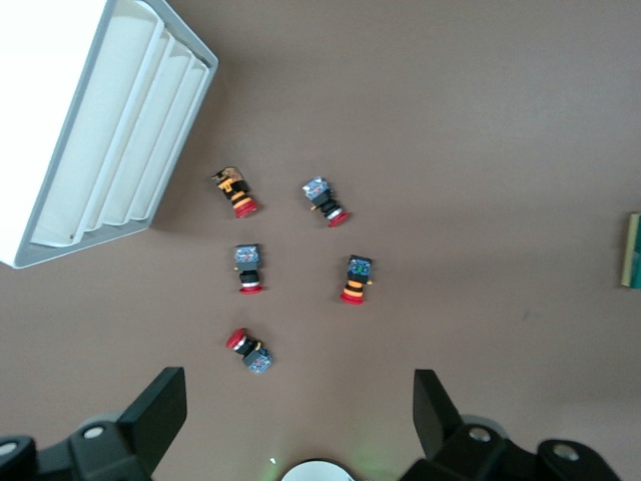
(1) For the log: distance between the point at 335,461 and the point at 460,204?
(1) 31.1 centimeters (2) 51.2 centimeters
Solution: 2
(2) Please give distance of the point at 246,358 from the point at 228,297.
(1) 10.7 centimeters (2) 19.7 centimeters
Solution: 1
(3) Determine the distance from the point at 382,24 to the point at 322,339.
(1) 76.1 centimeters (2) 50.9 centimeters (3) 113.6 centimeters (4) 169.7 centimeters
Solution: 2
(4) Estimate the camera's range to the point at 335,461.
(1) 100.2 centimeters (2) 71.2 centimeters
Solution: 2
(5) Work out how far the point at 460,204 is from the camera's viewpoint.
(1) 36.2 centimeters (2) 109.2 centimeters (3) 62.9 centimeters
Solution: 3
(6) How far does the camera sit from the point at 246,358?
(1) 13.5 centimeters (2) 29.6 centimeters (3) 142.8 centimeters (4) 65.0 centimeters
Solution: 4
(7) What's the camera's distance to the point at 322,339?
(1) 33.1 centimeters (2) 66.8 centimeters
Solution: 2
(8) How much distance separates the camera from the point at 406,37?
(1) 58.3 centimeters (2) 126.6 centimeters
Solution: 1
